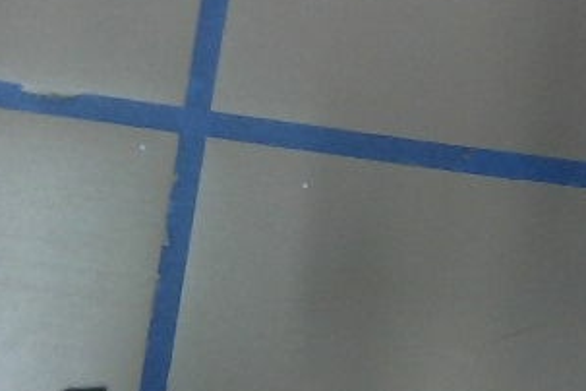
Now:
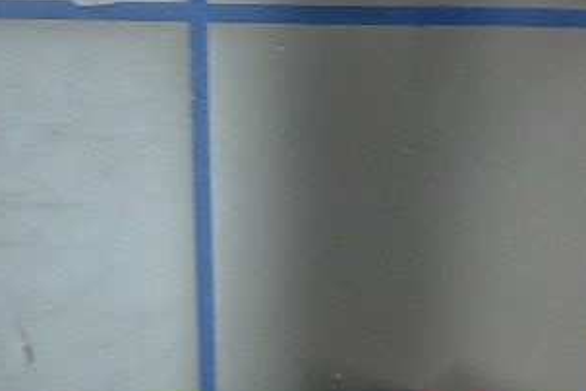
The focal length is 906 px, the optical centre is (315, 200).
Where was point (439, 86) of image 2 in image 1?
[529, 272]
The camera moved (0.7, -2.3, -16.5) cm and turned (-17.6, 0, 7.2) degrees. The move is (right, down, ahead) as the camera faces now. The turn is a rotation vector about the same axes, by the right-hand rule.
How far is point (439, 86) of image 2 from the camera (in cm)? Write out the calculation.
In image 1: (529, 272)
Lens distortion: small
Corrected for the turn = (529, 272) rotated by (17.6, 0, -7.2) degrees = (525, -38)
Parallax in y = -38 - 86 = -124 px
Pixels from centre = -38 - 200 = -238 px
Depth = (focal length * move down - pixels from centre * move ahead) / parallax = (906 * (-2.3) - (-238) * (-16.5)) / (-124) = (-2083.8 - 3927) / (-124) = -6010.8 / (-124) = 48.5 cm
